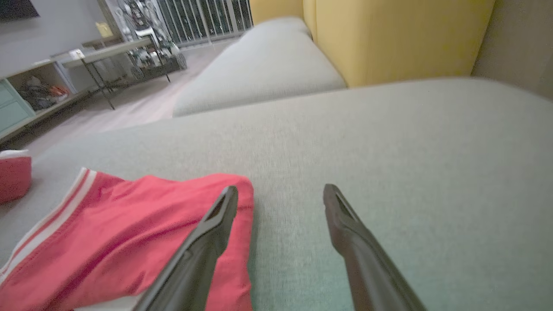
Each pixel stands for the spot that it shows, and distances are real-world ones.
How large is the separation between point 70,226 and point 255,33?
1856mm

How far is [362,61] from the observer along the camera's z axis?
0.575m

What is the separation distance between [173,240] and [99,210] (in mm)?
113

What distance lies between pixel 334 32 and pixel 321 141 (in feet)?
2.327

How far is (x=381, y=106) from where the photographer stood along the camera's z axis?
345 millimetres

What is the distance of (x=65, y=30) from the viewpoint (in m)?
2.274

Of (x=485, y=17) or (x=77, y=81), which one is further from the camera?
(x=77, y=81)

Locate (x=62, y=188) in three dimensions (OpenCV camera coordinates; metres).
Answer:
(-0.329, 0.024, 0.315)

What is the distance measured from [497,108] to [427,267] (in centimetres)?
30.3

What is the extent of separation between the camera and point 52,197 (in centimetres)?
30.1

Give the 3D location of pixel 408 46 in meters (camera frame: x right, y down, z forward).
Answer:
(0.325, -0.311, 0.518)

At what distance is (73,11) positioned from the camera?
2.362 metres

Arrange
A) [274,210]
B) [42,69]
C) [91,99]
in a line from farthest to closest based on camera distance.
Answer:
1. [91,99]
2. [42,69]
3. [274,210]

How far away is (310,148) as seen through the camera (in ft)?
0.913

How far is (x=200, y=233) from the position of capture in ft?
0.269

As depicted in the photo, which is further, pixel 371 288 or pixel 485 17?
pixel 485 17

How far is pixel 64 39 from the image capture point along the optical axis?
7.427 feet

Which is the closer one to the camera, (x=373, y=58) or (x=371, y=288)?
(x=371, y=288)

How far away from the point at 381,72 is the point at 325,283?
0.587 m

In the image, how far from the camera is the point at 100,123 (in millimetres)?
1764

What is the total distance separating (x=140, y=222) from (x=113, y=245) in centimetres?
2.7

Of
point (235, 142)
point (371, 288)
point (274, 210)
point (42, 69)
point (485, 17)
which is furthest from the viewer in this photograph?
point (42, 69)

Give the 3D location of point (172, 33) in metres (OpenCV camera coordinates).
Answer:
(-1.811, -2.418, 3.632)
